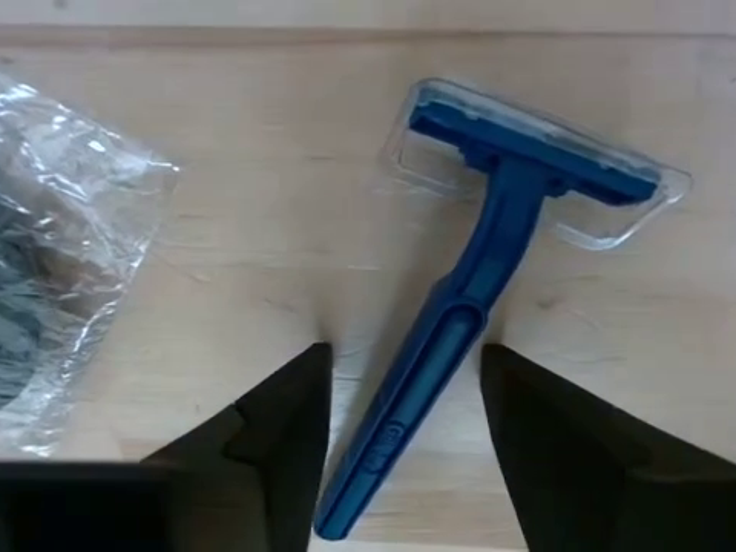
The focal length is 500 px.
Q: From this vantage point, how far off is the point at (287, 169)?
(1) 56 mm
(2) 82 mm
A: (2) 82 mm
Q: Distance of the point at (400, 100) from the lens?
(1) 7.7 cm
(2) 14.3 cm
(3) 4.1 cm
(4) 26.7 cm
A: (1) 7.7 cm
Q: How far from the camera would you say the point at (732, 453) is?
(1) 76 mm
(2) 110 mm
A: (2) 110 mm
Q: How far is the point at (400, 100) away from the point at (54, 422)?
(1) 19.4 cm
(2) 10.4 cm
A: (2) 10.4 cm
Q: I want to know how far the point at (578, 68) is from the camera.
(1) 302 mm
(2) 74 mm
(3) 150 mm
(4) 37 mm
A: (2) 74 mm
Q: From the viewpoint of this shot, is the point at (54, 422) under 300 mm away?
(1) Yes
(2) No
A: (1) Yes
